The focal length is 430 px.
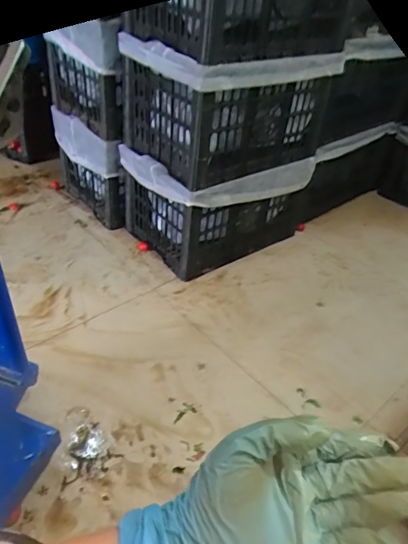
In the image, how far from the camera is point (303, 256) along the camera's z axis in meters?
1.321

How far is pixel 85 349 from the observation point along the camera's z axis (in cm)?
97.7

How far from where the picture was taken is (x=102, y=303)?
109.3cm

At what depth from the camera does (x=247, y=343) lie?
1.056 m

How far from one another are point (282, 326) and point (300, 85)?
619 mm

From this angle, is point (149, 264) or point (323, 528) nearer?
point (323, 528)

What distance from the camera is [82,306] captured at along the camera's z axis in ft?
3.557

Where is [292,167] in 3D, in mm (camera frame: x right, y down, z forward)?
(249, -296, 1224)

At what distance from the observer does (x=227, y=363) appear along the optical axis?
3.287 ft

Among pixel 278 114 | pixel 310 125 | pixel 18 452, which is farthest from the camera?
pixel 310 125

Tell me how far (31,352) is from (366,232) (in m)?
1.131

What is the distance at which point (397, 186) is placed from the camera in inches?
65.77

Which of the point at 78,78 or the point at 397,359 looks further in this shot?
the point at 78,78

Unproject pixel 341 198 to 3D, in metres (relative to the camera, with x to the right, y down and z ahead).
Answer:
(0.515, -0.277, 1.625)

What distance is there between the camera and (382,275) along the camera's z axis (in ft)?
4.248

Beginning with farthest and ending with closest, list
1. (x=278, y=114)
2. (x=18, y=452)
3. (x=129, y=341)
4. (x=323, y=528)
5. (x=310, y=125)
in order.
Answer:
(x=310, y=125), (x=278, y=114), (x=129, y=341), (x=18, y=452), (x=323, y=528)

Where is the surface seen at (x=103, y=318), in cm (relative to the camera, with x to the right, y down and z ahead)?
(-24.7, 11.4, 105.9)

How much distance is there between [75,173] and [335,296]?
0.909 metres

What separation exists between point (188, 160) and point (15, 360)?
1.886ft

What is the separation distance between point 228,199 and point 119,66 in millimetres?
453

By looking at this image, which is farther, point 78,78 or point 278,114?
point 78,78

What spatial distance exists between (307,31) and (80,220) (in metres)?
0.829

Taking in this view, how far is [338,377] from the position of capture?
1.008m
